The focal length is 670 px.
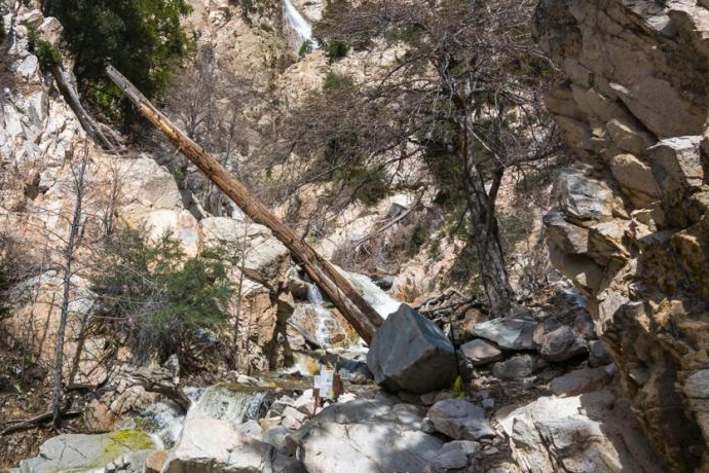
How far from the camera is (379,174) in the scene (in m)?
8.91

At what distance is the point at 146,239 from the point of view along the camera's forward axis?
12.8 metres

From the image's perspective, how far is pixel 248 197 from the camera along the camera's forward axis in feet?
40.8

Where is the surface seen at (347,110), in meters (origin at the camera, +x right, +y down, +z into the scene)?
(-0.12, -1.61, 8.63)

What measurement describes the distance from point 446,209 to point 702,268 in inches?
695

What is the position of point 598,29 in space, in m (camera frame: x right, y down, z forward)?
(1.60, -1.40, 4.81)

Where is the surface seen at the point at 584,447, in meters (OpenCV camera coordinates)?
(1.19, 1.12, 3.86)

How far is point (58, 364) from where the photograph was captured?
8876 millimetres

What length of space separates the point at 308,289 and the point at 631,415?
1142 cm

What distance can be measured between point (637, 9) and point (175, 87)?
18.9 m

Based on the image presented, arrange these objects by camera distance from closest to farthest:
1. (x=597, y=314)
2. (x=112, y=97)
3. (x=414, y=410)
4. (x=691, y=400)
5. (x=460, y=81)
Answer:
(x=691, y=400) → (x=597, y=314) → (x=414, y=410) → (x=460, y=81) → (x=112, y=97)

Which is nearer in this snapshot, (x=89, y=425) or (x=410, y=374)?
(x=410, y=374)

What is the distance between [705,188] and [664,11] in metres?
1.42

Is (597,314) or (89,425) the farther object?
(89,425)

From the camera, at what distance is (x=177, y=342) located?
450 inches

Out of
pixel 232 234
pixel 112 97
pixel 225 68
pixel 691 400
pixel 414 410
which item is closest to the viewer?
pixel 691 400

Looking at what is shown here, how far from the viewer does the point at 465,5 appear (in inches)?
348

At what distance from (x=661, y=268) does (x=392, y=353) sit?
3686mm

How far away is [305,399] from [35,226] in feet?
22.1

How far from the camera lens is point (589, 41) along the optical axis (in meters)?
4.91

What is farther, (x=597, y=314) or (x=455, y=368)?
(x=455, y=368)

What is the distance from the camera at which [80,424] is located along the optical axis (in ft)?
30.0

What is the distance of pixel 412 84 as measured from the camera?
952 cm
